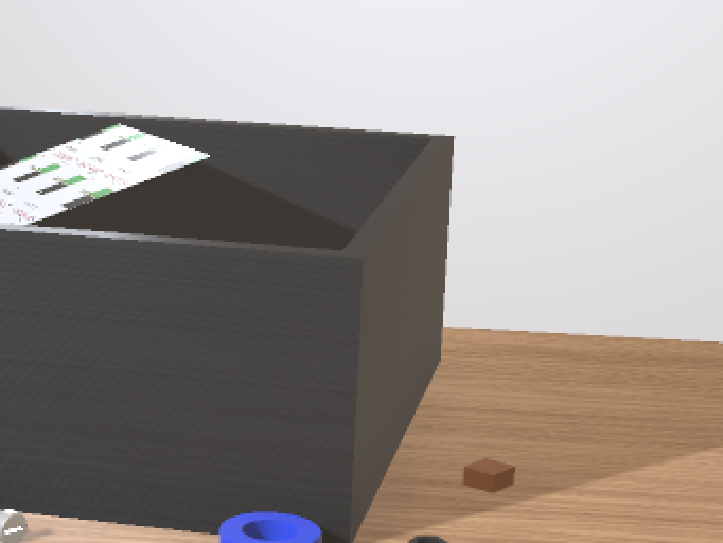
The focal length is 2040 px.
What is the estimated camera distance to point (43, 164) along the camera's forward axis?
1.446 metres

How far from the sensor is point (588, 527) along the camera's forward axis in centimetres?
121.2

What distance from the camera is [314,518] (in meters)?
1.156

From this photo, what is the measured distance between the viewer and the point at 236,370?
114.3 cm

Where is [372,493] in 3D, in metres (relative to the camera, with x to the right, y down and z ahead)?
(0.007, 0.134, 1.231)

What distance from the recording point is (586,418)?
1417 millimetres

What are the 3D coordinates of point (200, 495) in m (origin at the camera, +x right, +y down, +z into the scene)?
(-0.092, 0.128, 1.164)

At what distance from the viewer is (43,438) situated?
117.2 cm

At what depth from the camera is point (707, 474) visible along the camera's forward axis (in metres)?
1.316

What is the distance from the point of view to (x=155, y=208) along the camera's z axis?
1536mm

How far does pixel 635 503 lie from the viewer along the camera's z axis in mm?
1256
